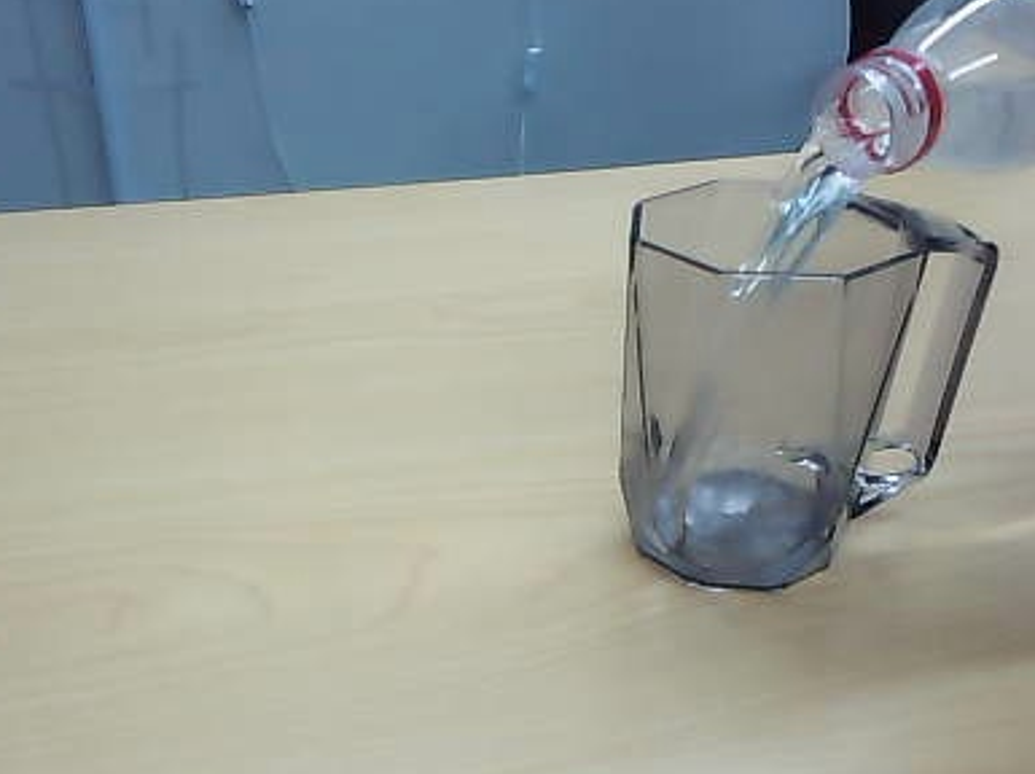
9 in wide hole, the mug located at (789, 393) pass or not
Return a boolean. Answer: true
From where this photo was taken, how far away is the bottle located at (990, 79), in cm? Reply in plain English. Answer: The depth of the bottle located at (990, 79) is 31.0 cm.
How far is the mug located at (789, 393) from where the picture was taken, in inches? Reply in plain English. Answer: The mug located at (789, 393) is at a depth of 12.7 in.
